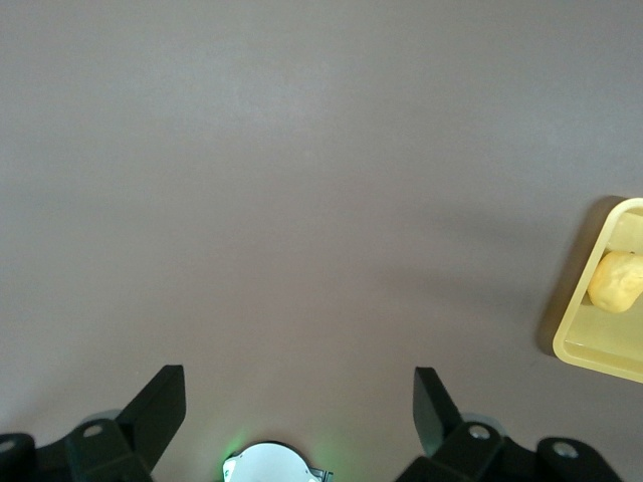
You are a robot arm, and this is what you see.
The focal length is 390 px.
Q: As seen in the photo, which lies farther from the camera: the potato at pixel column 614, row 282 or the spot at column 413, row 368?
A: The spot at column 413, row 368 is farther.
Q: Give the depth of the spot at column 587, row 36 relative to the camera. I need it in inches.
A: 19.9 inches from the camera.
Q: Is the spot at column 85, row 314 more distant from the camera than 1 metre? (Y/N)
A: N
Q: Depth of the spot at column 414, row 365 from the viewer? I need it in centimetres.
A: Maybe 64.2 centimetres.
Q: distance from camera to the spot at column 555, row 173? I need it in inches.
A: The depth is 21.6 inches.
